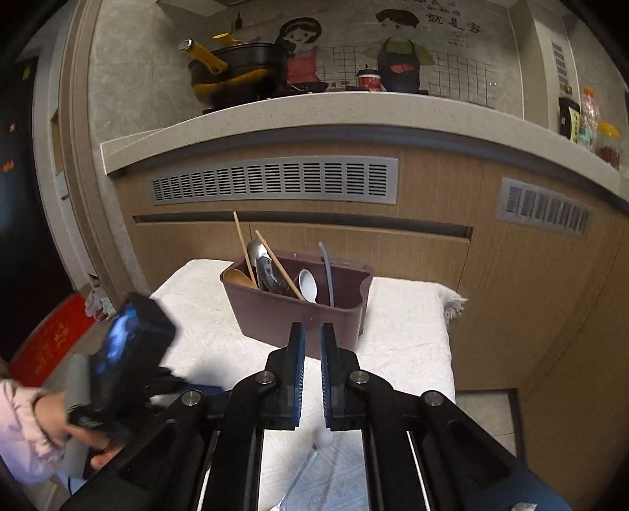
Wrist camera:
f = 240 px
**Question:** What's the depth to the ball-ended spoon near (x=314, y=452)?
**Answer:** 7.8 inches

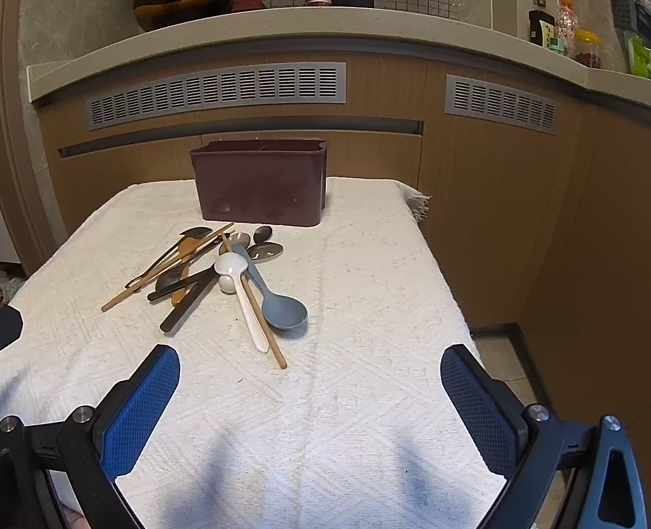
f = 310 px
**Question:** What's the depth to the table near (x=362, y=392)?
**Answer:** 8.3 inches

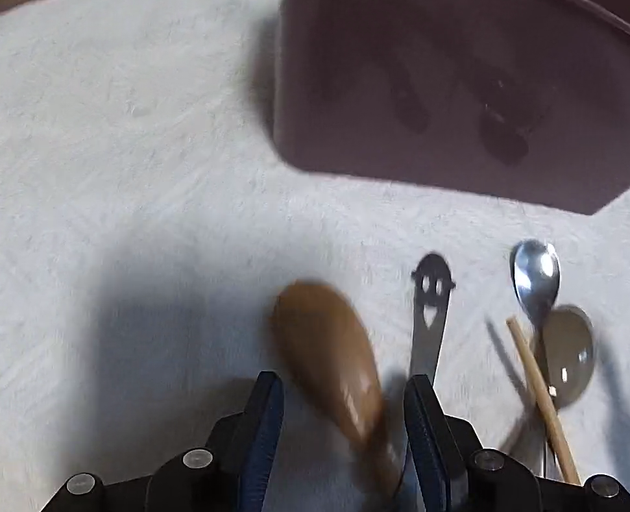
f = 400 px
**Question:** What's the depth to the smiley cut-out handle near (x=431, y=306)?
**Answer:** 5.6 inches

